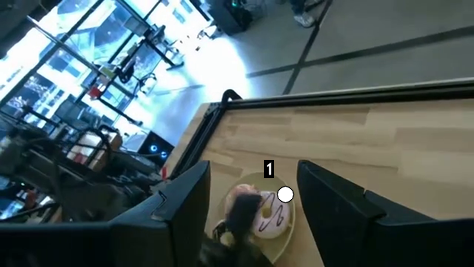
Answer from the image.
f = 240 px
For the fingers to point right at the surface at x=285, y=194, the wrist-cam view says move down.
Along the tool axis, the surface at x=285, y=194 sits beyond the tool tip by 27.8 cm.
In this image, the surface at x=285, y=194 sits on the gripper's right.
